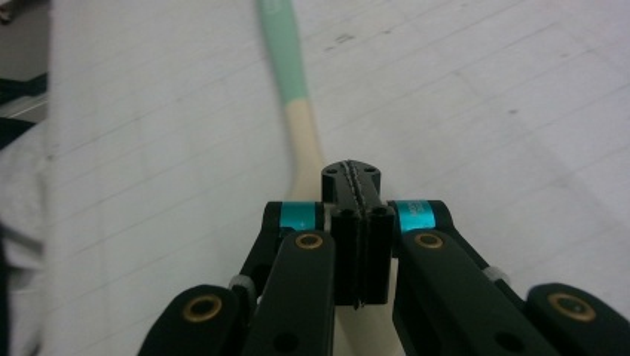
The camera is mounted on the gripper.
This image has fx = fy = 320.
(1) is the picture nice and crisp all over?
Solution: no, it's a bit soft and grainy, especially in the background.
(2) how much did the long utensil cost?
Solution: can't tell from a photo
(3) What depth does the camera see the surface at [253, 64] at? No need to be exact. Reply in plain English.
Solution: The surface at [253, 64] is at a depth of 165 mm.
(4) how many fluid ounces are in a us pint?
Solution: there are 16 us fluid ounces in a us pint.
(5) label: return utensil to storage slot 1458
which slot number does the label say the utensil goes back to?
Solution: it goes back to slot 1458.
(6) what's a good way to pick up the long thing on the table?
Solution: grip it firmly by the handle
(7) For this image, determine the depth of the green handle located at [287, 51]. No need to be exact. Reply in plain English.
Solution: The camera sees the green handle located at [287, 51] at a depth of 163 mm.
